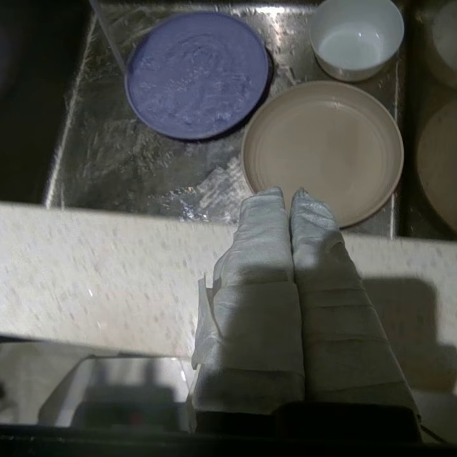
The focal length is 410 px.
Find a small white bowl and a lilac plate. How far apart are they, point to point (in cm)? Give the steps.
Small white bowl: at (358, 26), depth ≈ 56.2 cm
Lilac plate: at (197, 77), depth ≈ 56.3 cm
Offset in the image plane ≈ 23.4 cm
Depth offset = 56.3 - 56.2 = 0.1 cm
Distance = √(offset in the image plane² + depth offset²) = √(23.4² + 0.1²) = 23.4 cm
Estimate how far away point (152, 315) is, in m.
0.282
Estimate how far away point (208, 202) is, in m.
0.525
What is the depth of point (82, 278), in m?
0.296
